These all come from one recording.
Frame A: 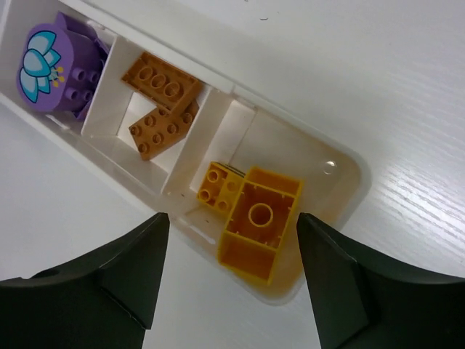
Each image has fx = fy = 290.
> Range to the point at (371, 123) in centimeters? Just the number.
18.7
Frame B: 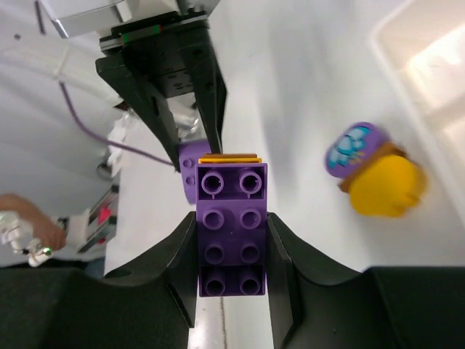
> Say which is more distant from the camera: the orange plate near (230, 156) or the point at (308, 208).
point at (308, 208)
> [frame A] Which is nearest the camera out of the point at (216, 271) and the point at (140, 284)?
point at (140, 284)
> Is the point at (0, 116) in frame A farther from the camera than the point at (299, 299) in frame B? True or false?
true
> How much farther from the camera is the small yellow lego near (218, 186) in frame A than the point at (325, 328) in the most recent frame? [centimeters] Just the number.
15.4
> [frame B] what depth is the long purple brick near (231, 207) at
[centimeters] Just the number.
12.4
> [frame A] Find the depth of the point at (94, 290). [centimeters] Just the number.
7.0
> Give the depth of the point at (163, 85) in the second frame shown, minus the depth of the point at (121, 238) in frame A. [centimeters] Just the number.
15.5
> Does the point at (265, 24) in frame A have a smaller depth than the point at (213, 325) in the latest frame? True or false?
true
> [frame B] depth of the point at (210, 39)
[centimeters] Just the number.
19.8
